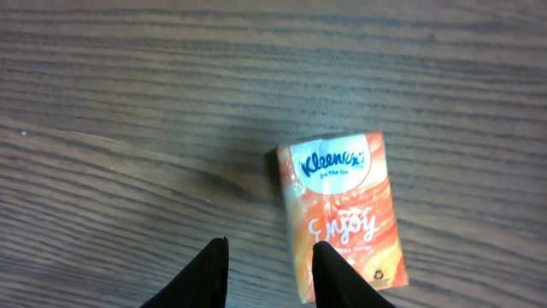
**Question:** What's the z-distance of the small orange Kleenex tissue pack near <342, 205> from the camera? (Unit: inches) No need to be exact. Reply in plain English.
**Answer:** Seen from the camera, the small orange Kleenex tissue pack near <342, 205> lies at a depth of 5 in.

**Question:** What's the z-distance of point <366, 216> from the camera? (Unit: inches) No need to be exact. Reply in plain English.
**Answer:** Seen from the camera, point <366, 216> lies at a depth of 5 in.

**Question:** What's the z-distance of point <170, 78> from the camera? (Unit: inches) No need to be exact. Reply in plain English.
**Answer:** Seen from the camera, point <170, 78> lies at a depth of 6 in.

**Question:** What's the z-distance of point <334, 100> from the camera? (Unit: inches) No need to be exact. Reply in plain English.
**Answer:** Seen from the camera, point <334, 100> lies at a depth of 6 in.

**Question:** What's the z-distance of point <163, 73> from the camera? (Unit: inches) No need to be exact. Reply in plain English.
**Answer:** Seen from the camera, point <163, 73> lies at a depth of 6 in.

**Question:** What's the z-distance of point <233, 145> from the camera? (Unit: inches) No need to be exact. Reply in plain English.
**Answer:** Seen from the camera, point <233, 145> lies at a depth of 6 in.

